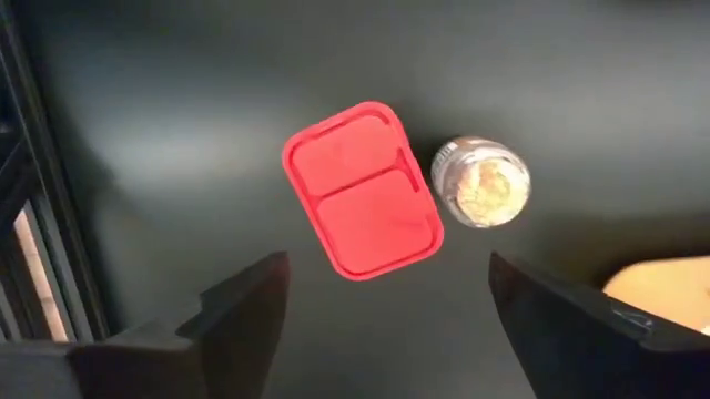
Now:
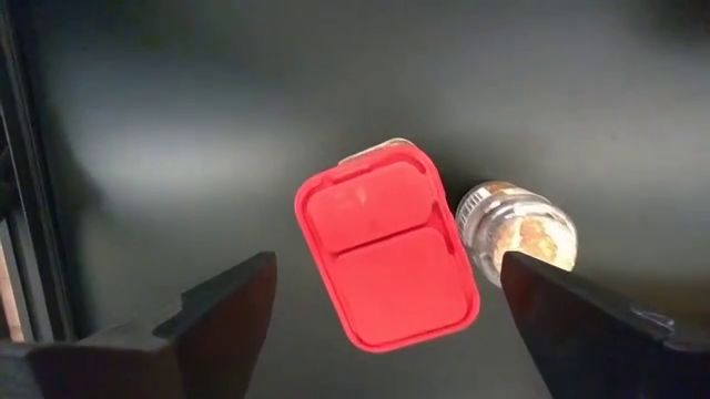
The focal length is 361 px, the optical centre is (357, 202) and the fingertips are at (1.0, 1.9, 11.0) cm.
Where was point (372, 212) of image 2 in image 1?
[347, 160]
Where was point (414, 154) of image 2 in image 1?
[380, 109]
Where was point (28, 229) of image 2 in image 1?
[52, 215]
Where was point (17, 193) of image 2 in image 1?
[38, 177]
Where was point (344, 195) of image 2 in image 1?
[323, 147]
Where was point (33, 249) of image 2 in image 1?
[60, 237]
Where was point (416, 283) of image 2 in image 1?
[389, 218]
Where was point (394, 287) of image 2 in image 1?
[370, 223]
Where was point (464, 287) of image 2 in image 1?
[428, 219]
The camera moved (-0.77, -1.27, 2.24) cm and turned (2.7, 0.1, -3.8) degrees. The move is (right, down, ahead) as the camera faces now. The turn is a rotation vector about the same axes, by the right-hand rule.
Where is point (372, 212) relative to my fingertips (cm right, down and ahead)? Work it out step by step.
Match in image 1: (347, 160)
Lens distortion: small
Without the rotation = (347, 160) rotated by (-2.7, -0.1, 3.8) degrees = (349, 177)
Parallax in y = 177 - 212 = -35 px
Pixels from centre = 177 - 202 = -25 px
Depth = (focal length × move down - pixels from centre × move ahead) / parallax = (361 × (-1.27) - (-25) × 2.24) / (-35) = (-458.47 - (-56)) / (-35) = -402.47 / (-35) = 11.5 cm
Right of the camera = (x - centre x) × depth / focal length = (372 - 357) × 11.5 / 361 = 0.5 cm
Down from the camera = (y - centre y) × depth / focal length = (212 - 202) × 11.5 / 361 = 0.3 cm
Offset = (right, down, depth) - fingertips = (0.5, 0.3, 11.5) - (1.0, 1.9, 11.0) = (-0.5, -1.6, 0.5) cm
If I closed now, would that point be between the fingertips? maybe
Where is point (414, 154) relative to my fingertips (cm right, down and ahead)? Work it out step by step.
Match in image 1: (380, 109)
Lens distortion: small
Without the rotation = (380, 109) rotated by (-2.7, -0.1, 3.8) degrees = (385, 129)
Parallax in x = 385 - 414 = -29 px
Pixels from centre = 385 - 357 = 28 px
Depth = (focal length × move right - pixels from centre × move ahead) / parallax = (361 × (-0.77) - 28 × 2.24) / (-29) = (-277.97 - 62.72) / (-29) = -340.69 / (-29) = 11.7 cm
Right of the camera = (x - centre x) × depth / focal length = (414 - 357) × 11.7 / 361 = 1.8 cm
Down from the camera = (y - centre y) × depth / focal length = (154 - 202) × 11.7 / 361 = -1.6 cm
Offset = (right, down, depth) - fingertips = (1.8, -1.6, 11.7) - (1.0, 1.9, 11.0) = (0.8, -3.5, 0.7) cm
If I closed now, would that point be between the fingertips? no
